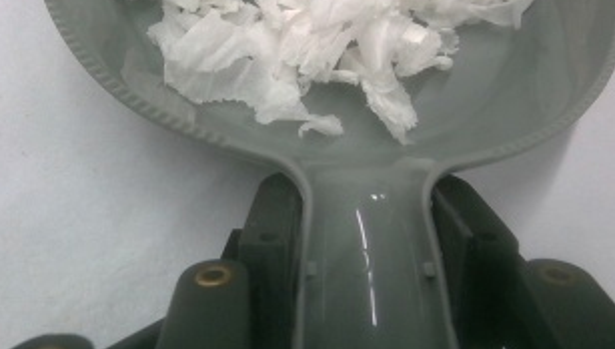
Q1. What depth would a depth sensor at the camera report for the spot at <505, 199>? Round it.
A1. 13cm

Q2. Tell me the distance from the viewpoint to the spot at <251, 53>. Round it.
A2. 12cm

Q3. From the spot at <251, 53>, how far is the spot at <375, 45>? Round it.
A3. 3cm

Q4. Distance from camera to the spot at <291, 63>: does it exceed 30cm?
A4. no

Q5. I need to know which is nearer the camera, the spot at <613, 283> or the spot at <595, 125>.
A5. the spot at <613, 283>

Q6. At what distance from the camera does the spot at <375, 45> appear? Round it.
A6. 12cm

